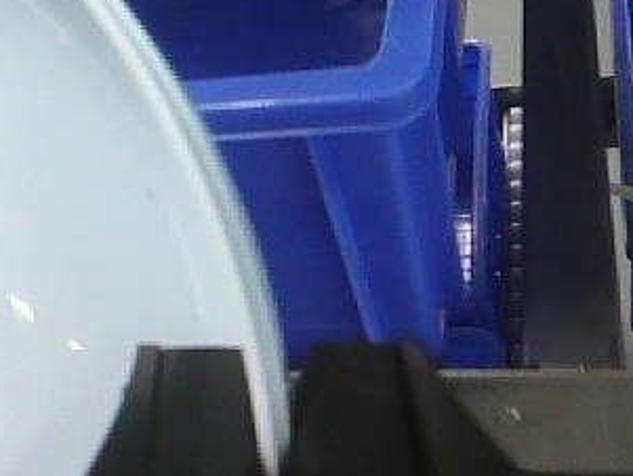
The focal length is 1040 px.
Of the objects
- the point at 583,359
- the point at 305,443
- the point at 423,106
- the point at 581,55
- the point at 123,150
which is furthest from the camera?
the point at 581,55

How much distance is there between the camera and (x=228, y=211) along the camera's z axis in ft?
0.39

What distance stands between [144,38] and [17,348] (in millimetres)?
54

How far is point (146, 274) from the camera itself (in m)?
0.14

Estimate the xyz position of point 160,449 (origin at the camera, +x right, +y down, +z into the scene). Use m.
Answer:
(-0.014, 0.019, 0.096)

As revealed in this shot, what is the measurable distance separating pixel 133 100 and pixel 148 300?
0.03 m

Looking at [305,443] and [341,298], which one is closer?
[305,443]

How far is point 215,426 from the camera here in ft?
0.33

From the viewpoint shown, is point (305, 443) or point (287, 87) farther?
point (287, 87)

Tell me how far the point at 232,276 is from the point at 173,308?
1.5 centimetres

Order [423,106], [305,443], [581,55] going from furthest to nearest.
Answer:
[581,55], [423,106], [305,443]

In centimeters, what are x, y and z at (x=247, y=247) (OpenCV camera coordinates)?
(-0.8, 0.1, 12.2)

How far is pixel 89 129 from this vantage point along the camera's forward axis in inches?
5.41

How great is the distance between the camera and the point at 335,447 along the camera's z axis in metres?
0.10

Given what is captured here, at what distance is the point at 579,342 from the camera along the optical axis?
430 millimetres

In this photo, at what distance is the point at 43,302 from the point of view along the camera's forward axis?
0.472ft

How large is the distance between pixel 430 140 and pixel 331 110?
0.07 metres

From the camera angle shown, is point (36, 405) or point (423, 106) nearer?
point (36, 405)

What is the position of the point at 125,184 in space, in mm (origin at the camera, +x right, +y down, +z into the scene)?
(-25, -7, 137)

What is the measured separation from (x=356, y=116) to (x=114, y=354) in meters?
0.21

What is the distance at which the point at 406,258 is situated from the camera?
40.5 centimetres

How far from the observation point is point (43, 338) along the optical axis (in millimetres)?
144
